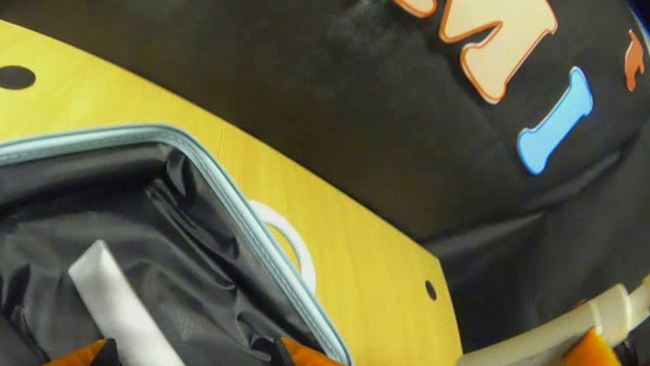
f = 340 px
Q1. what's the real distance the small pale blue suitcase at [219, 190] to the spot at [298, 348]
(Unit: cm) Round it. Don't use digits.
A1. Nineteen centimetres.

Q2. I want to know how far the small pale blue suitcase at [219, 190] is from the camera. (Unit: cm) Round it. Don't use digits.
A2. Twenty-eight centimetres.

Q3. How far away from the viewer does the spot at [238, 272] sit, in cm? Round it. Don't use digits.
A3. Twenty-seven centimetres.

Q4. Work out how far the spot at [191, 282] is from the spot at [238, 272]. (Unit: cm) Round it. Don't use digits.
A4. Four centimetres.

